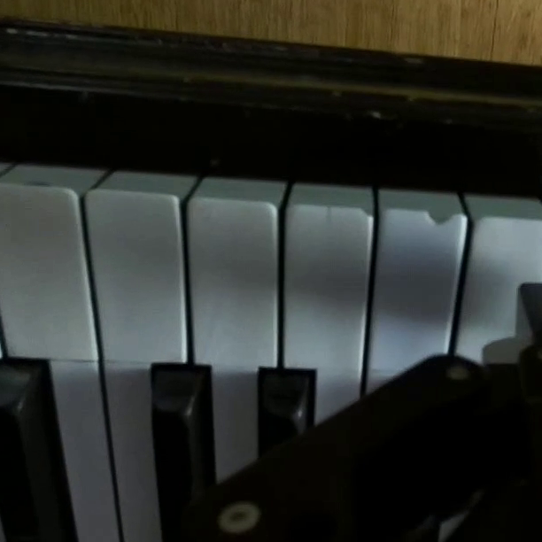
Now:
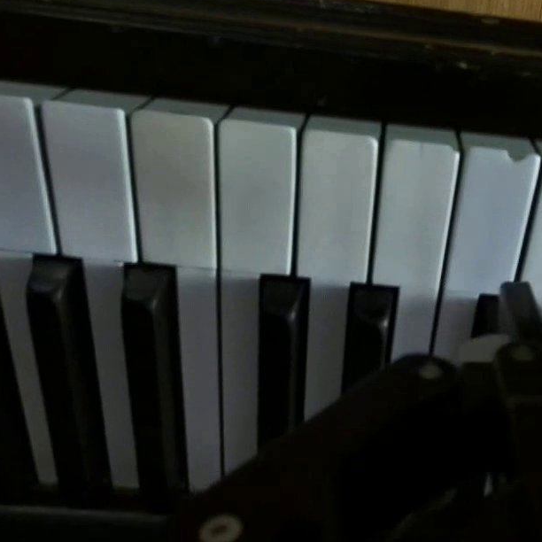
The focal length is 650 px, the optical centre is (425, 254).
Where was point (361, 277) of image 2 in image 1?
[271, 361]
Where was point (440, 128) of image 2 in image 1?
[356, 186]
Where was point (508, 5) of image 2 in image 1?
[460, 35]
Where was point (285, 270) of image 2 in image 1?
[181, 358]
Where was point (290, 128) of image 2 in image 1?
[172, 196]
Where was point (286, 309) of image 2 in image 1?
[182, 404]
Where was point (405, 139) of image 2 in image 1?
[309, 203]
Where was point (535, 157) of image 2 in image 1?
[460, 217]
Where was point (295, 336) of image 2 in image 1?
[195, 434]
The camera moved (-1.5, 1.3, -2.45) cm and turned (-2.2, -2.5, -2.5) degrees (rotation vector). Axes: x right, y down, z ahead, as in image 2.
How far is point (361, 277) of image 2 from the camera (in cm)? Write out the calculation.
Match in image 1: (271, 361)
Lens distortion: small
Without the rotation = (271, 361) rotated by (2.2, 2.5, 2.5) degrees = (298, 329)
Shift in x = 298 - 361 = -63 px
Pixels from centre = 298 - 425 = -127 px
Depth = (focal length * move right - pixels from centre * move ahead) / shift = (650 * (-1.5) - (-127) * (-2.45)) / (-63) = (-975 - 311.15) / (-63) = -1286.15 / (-63) = 20.4 cm
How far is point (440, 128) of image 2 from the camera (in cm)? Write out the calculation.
Match in image 1: (356, 186)
Lens distortion: small
Without the rotation = (356, 186) rotated by (2.2, 2.5, 2.5) degrees = (388, 159)
Shift in x = 388 - 440 = -52 px
Pixels from centre = 388 - 425 = -37 px
Depth = (focal length * move right - pixels from centre * move ahead) / shift = (650 * (-1.5) - (-37) * (-2.45)) / (-52) = (-975 - 90.65) / (-52) = -1065.65 / (-52) = 20.5 cm
